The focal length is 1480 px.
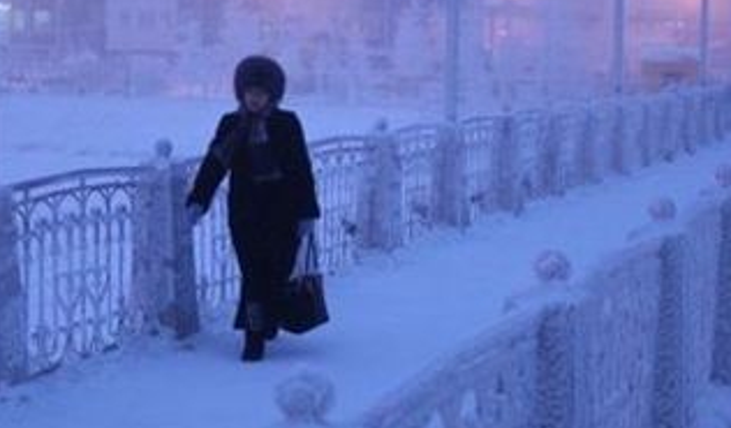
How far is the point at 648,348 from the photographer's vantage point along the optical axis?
6254mm

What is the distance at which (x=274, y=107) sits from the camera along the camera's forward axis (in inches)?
320

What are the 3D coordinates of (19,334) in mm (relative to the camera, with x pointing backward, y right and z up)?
(-7533, -1774, -617)

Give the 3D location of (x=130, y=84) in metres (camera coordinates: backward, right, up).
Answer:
(-46.64, -7.43, 4.10)

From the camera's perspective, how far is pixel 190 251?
347 inches

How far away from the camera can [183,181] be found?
8.92m

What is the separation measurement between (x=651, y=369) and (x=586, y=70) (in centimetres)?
4638

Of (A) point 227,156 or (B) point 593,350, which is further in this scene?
(A) point 227,156

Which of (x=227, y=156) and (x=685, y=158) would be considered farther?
(x=685, y=158)

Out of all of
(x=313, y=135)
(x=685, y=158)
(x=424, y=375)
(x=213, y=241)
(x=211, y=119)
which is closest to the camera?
(x=424, y=375)

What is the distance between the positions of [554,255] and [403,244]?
846 centimetres

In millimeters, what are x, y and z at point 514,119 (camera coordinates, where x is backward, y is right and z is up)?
(-16260, 1621, 1034)

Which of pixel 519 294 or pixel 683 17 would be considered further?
pixel 683 17

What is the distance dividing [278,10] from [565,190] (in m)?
43.2

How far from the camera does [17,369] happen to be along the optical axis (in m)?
7.54

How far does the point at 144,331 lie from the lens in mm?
8727

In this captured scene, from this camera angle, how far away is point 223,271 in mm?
9723

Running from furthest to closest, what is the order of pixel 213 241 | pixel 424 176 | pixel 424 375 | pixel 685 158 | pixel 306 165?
1. pixel 685 158
2. pixel 424 176
3. pixel 213 241
4. pixel 306 165
5. pixel 424 375

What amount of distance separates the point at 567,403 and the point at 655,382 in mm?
1970

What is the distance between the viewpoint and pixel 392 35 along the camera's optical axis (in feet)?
184

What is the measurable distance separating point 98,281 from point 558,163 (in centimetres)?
1062

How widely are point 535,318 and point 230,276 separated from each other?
5.70 m

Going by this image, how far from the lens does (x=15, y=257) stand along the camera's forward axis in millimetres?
7593
